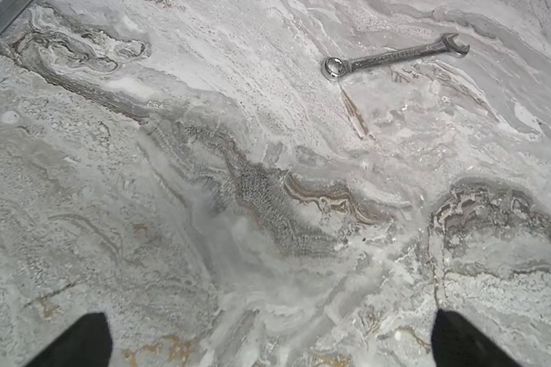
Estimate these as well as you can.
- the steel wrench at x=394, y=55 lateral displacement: Right: 0.127 m.
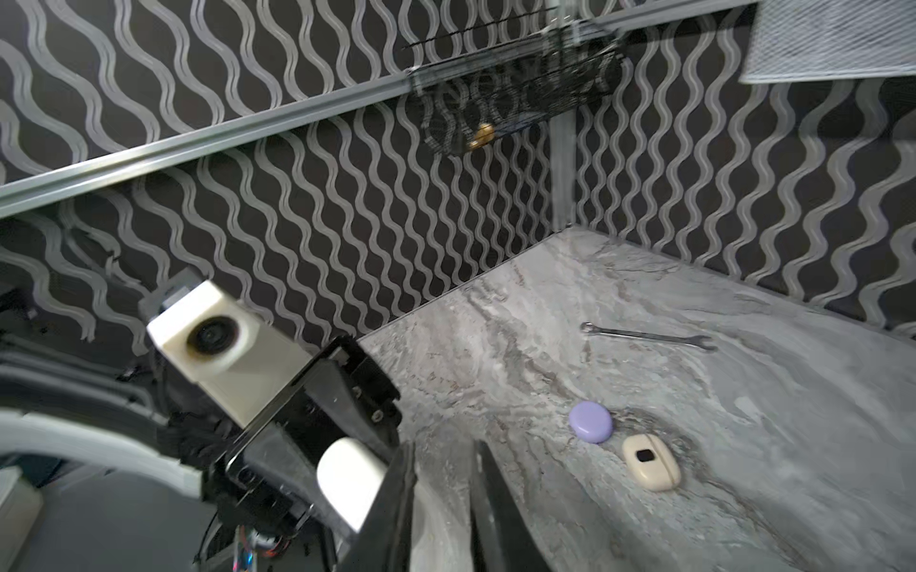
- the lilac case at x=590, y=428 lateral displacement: Right: 0.184 m.
